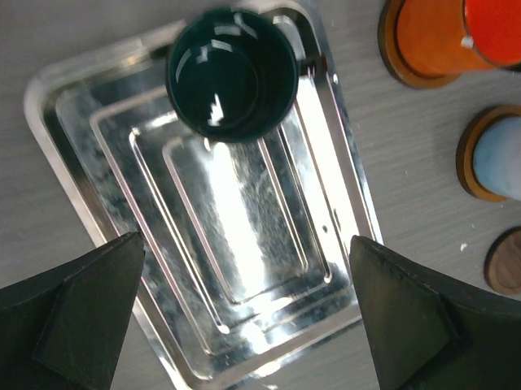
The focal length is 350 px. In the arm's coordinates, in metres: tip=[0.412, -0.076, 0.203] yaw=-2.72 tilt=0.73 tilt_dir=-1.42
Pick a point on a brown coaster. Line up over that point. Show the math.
Brown coaster: pixel (516, 256)
Where the gripper would land: (201, 183)
Offset right in the image ~ 0.392 m
Offset up in the image ~ -0.103 m
Image right, in the arm's axes = (cos(yaw), sin(yaw)) = (cos(-2.72), sin(-2.72)) = (-0.912, -0.409)
Image up, in the arm's axes = (-sin(yaw), cos(yaw)) = (0.409, -0.912)
Move = offset right * image right + offset up * image up = 0.392 * (-0.912, -0.409) + (-0.103) * (0.409, -0.912) = (-0.400, -0.066) m
Goal = tip + move = (0.412, -0.076) + (-0.400, -0.066) = (0.012, -0.142) m
Length of the move = sqrt((-0.400)**2 + (-0.066)**2) = 0.405 m
Lined up before moving (within 0.02 m)? 0.405 >= 0.02, so no
